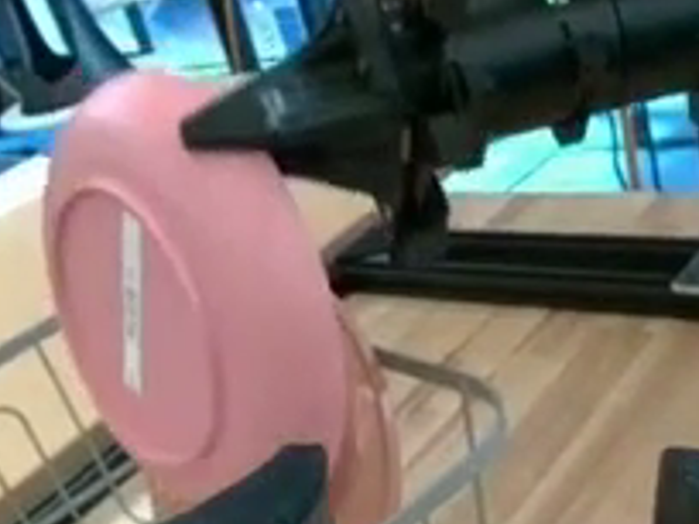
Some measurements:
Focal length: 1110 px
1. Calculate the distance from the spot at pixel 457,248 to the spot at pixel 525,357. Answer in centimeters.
around 17.2 cm
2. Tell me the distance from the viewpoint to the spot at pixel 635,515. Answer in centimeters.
around 55.1 cm
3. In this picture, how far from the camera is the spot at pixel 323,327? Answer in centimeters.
around 38.8 cm
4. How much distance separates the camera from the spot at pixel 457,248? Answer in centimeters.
around 87.2 cm
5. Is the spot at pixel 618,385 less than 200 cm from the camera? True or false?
true
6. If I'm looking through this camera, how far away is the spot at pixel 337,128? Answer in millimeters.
around 386 mm
